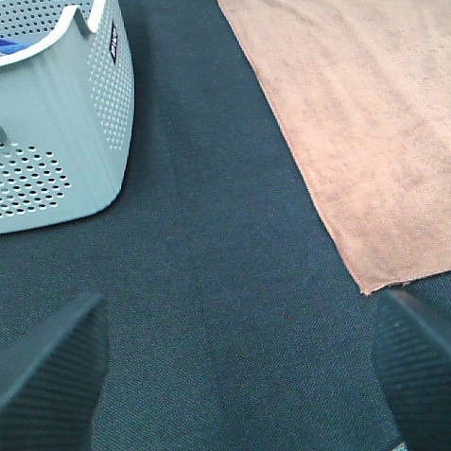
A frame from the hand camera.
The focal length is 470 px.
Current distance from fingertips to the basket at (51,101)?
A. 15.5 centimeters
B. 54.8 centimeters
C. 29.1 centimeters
C.
